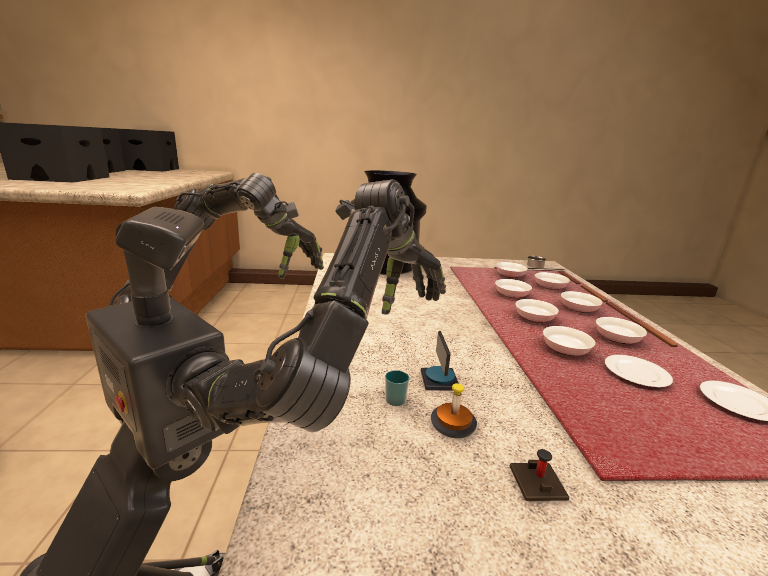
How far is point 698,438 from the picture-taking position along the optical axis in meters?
1.037

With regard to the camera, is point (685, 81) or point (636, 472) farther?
point (685, 81)

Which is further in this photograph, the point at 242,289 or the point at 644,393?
the point at 242,289

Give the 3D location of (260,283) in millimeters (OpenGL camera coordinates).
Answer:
(-1446, 53, -4556)

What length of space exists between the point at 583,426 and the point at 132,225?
115.1 cm

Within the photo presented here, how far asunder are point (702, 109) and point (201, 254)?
5.492 metres

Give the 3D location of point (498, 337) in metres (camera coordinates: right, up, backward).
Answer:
(0.460, -0.199, -1.561)

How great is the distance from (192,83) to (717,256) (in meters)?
6.497

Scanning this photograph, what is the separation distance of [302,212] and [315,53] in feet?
5.288

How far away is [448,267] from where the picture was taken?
2.426 meters

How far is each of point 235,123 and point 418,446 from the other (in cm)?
413.0

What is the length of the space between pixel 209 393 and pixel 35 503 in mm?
1953

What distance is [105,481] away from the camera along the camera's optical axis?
83.1cm

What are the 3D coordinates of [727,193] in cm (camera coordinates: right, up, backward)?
(412.8, 113.6, -467.4)

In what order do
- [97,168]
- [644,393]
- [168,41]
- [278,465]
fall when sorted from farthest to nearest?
[168,41] > [97,168] > [644,393] > [278,465]

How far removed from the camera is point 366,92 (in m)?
4.069

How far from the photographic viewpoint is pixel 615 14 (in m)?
3.947

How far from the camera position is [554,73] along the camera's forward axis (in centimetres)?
410.7

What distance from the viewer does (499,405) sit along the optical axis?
3.765ft

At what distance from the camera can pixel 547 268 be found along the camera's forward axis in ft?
7.991

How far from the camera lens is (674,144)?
4.436m

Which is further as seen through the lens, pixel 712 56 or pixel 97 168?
pixel 712 56

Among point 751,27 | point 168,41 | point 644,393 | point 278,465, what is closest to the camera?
point 278,465
